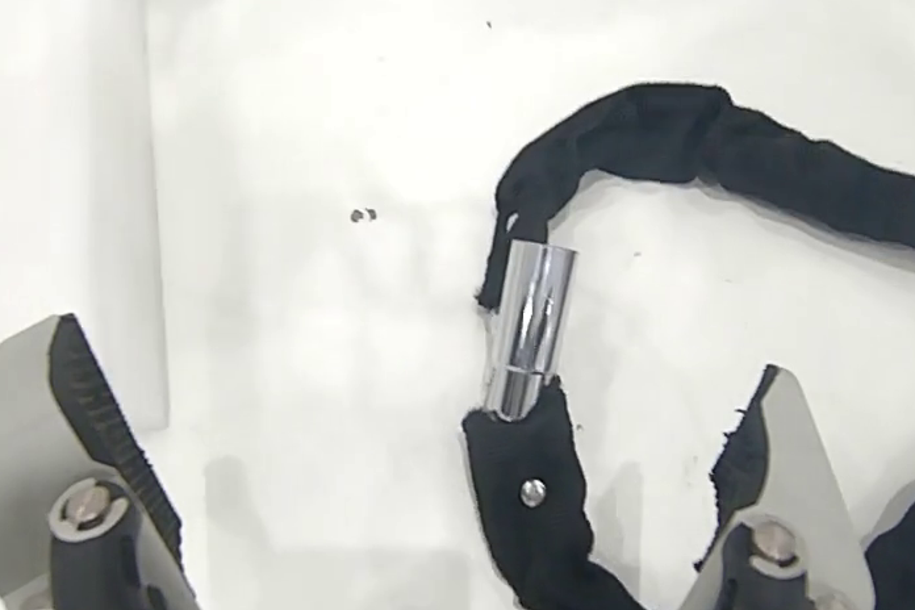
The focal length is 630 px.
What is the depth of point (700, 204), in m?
0.221
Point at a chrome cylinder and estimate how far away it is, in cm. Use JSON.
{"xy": [526, 333], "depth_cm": 16.8}
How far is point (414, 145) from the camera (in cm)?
23.7
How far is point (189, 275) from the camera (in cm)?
21.9
